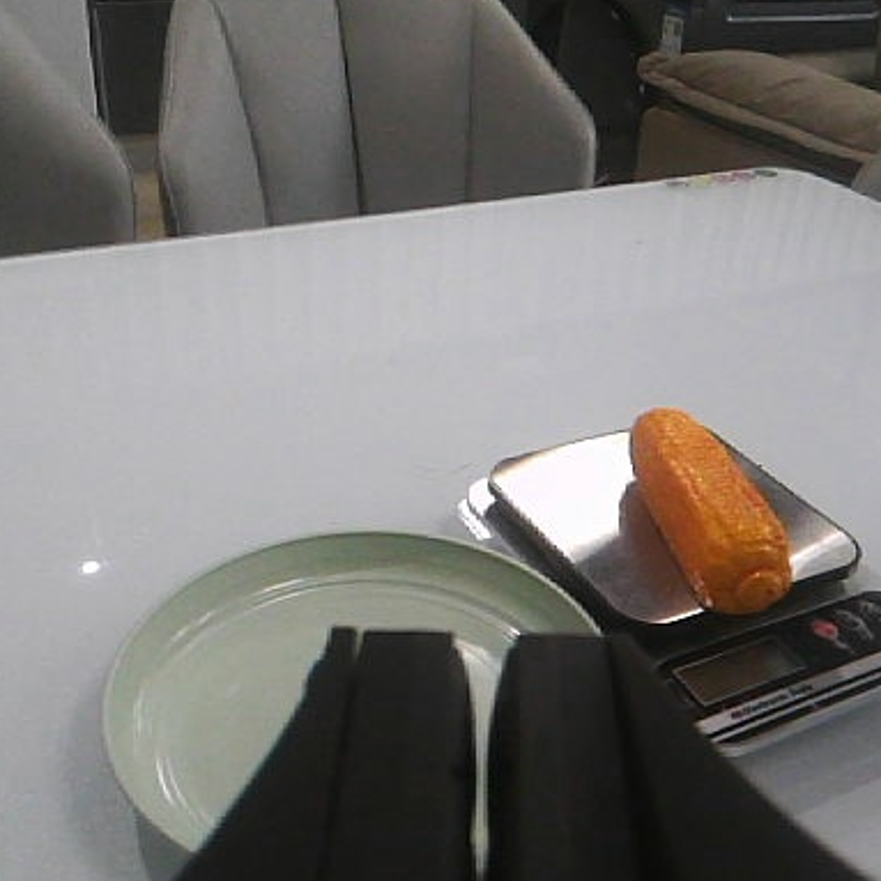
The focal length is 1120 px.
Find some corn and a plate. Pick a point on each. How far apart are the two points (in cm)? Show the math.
Corn: at (725, 534), depth ≈ 46.0 cm
Plate: at (203, 688), depth ≈ 45.6 cm
Offset across the image ≈ 22.1 cm
Depth offset = 46.0 - 45.6 = 0.4 cm
Distance = sqrt(offset across the image^2 + depth offset^2) = sqrt(22.1^2 + 0.4^2) = 22.1 cm
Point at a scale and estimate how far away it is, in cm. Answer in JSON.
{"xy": [755, 677], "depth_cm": 46.4}
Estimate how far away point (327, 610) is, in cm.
50.6
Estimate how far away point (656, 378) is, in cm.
74.6
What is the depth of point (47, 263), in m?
0.85
